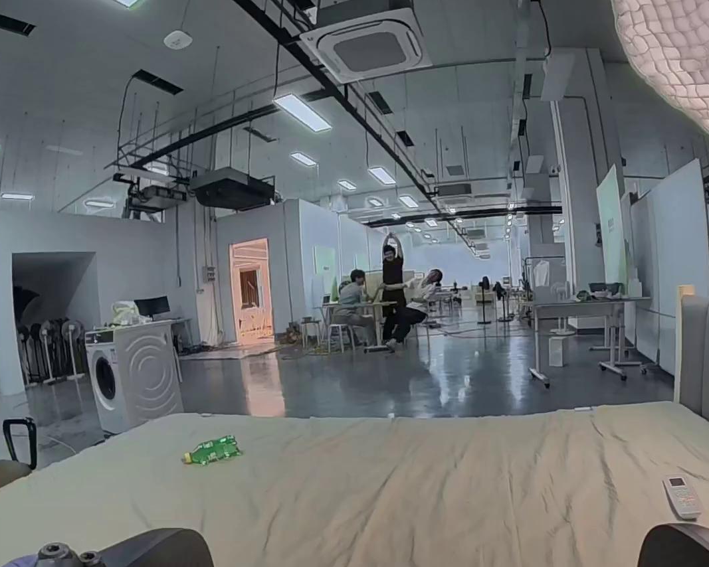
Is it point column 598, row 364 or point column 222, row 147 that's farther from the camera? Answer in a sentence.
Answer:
Of point column 598, row 364 and point column 222, row 147, the one sitting further away is point column 222, row 147.
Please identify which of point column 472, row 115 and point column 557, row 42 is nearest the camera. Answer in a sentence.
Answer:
Of the two, point column 472, row 115 and point column 557, row 42, the one nearest the camera is point column 557, row 42.
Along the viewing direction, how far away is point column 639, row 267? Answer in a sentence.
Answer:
The picture puts point column 639, row 267 at a depth of 330 cm.
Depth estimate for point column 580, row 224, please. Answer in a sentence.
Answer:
The camera sees point column 580, row 224 at a depth of 530 cm.
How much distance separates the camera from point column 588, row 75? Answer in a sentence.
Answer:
The depth of point column 588, row 75 is 522 cm.
